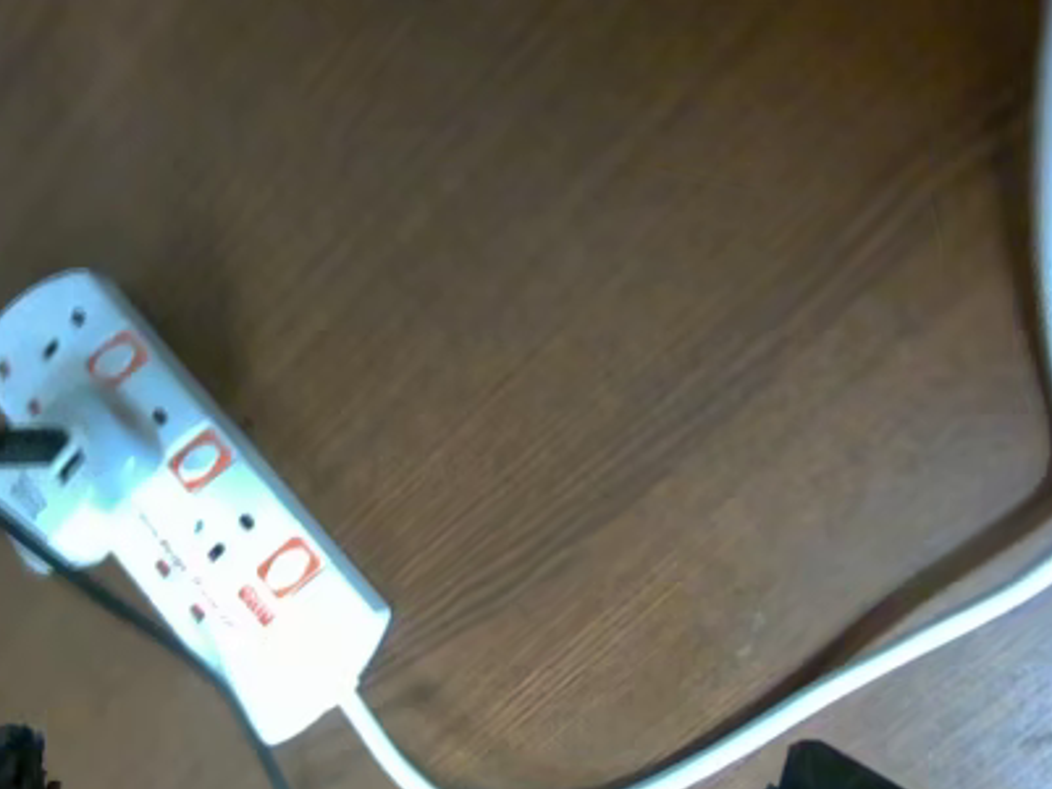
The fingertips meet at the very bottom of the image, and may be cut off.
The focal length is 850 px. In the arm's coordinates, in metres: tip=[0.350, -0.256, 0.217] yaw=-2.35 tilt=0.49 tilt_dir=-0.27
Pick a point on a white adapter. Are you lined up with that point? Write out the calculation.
White adapter: at (158, 494)
Where the gripper would land: (574, 554)
Gap right in the picture ≈ -0.155 m
Gap up in the picture ≈ 0.021 m
Picture right, in the arm's axes = (cos(yaw), sin(yaw)) = (cos(-2.35), sin(-2.35)) = (-0.703, -0.711)
Picture up, in the arm's axes = (-sin(yaw), cos(yaw)) = (0.711, -0.703)
Move = gap right · picture right + gap up · picture up = -0.155 · (-0.703, -0.711) + 0.021 · (0.711, -0.703) = (0.124, 0.095) m
Target = tip + move = (0.350, -0.256) + (0.124, 0.095) = (0.474, -0.161) m
Length of the move = √(0.124² + 0.095²) = 0.156 m
Lined up (within 0.02 m)? 0.156 ≥ 0.02, so no
